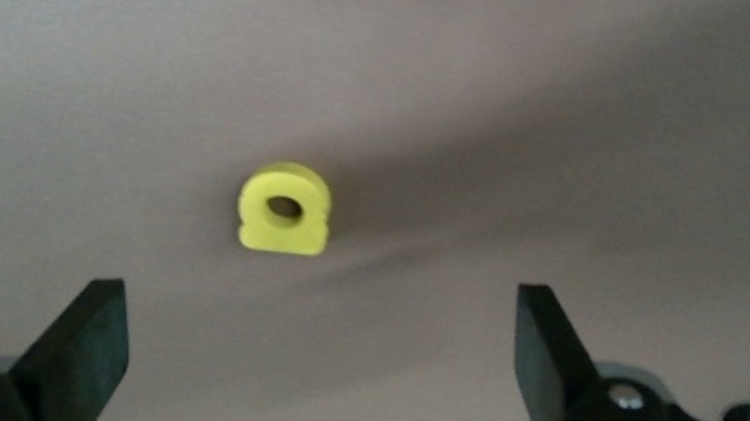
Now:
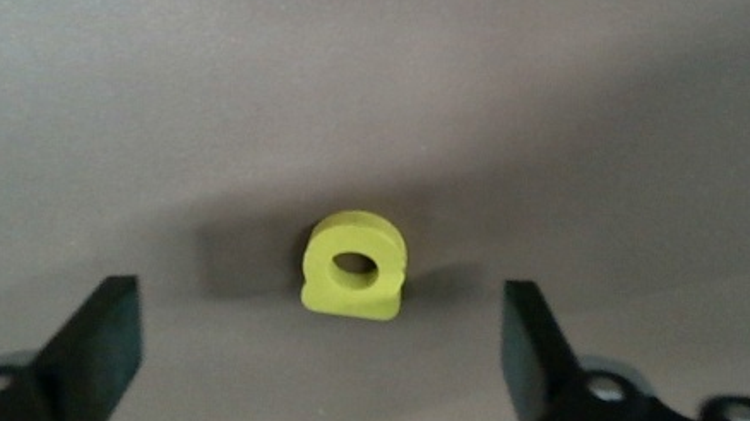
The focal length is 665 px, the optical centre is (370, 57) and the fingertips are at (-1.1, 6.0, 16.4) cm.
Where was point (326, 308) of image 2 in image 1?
[261, 246]
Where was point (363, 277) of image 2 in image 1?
[292, 218]
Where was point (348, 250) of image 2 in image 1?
[277, 195]
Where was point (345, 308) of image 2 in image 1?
[277, 246]
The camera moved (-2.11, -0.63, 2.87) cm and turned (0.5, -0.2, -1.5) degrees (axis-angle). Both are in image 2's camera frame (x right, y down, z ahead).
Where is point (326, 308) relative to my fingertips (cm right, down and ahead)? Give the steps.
In image 1: (261, 246)
Lens distortion: small
Corrected for the turn = (261, 246) rotated by (-0.5, 0.2, 1.5) degrees = (258, 249)
Shift in x = 258 - 326 = -68 px
Pixels from centre = 258 - 370 = -112 px
Depth = (focal length * move right - pixels from centre * move ahead) / shift = (665 * (-2.11) - (-112) * 2.87) / (-68) = (-1403.15 - (-321.44)) / (-68) = -1081.71 / (-68) = 15.9 cm
Right of the camera = (x - centre x) * depth / focal length = (326 - 370) * 15.9 / 665 = -1.1 cm
Down from the camera = (y - centre y) * depth / focal length = (308 - 57) * 15.9 / 665 = 6.0 cm
From the fingertips = (right, down, depth) - fingertips = (-1.1, 6.0, 15.9) - (-1.1, 6.0, 16.4) = (0.0, 0.0, -0.5) cm
Would the fingertips close on that exact spot? yes
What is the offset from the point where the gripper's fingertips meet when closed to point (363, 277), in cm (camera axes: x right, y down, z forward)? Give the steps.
In image 1: (292, 218)
Lens distortion: small
Corrected for the turn = (292, 218) rotated by (-0.5, 0.2, 1.5) degrees = (290, 222)
Shift in x = 290 - 363 = -73 px
Pixels from centre = 290 - 370 = -80 px
Depth = (focal length * move right - pixels from centre * move ahead) / shift = (665 * (-2.11) - (-80) * 2.87) / (-73) = (-1403.15 - (-229.6)) / (-73) = -1173.55 / (-73) = 16.1 cm
Right of the camera = (x - centre x) * depth / focal length = (363 - 370) * 16.1 / 665 = -0.2 cm
Down from the camera = (y - centre y) * depth / focal length = (277 - 57) * 16.1 / 665 = 5.3 cm
From the fingertips = (right, down, depth) - fingertips = (-0.2, 5.3, 16.1) - (-1.1, 6.0, 16.4) = (0.9, -0.7, -0.3) cm
Would the fingertips close on that exact spot? yes
